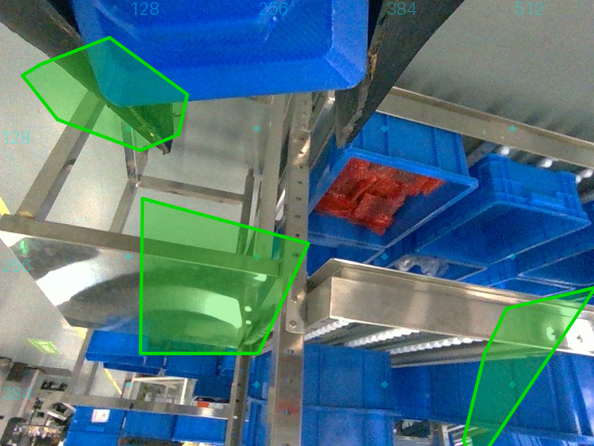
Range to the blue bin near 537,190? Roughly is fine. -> 1.05 m
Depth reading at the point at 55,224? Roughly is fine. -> 0.73 m
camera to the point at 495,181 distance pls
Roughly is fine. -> 1.02 m
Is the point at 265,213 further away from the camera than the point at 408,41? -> yes
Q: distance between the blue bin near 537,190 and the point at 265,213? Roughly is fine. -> 0.77 m
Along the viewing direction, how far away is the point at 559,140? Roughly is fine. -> 1.08 m
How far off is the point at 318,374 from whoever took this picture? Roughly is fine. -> 1.02 m
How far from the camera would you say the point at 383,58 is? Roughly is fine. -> 0.07 m
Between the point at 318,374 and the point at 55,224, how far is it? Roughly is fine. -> 0.74 m
